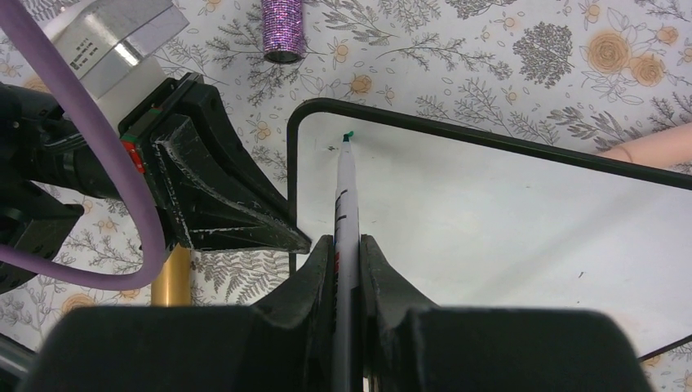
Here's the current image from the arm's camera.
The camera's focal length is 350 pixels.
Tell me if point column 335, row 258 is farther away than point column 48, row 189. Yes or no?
No
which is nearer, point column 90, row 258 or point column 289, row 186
Point column 289, row 186
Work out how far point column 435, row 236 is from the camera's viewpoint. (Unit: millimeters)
222mm
